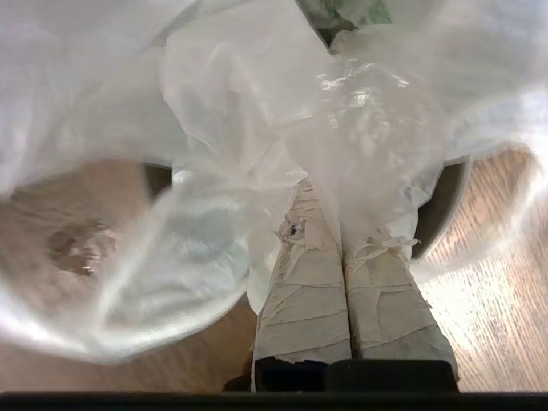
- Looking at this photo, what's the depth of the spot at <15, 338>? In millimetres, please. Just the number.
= 644
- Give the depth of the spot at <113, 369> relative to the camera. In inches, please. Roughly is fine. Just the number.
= 25
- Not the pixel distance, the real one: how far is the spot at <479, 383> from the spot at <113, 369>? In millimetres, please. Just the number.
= 599
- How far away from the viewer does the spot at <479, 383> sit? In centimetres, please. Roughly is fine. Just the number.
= 54
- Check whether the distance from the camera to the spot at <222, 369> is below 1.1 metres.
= yep
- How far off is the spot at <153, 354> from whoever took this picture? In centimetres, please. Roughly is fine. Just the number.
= 62
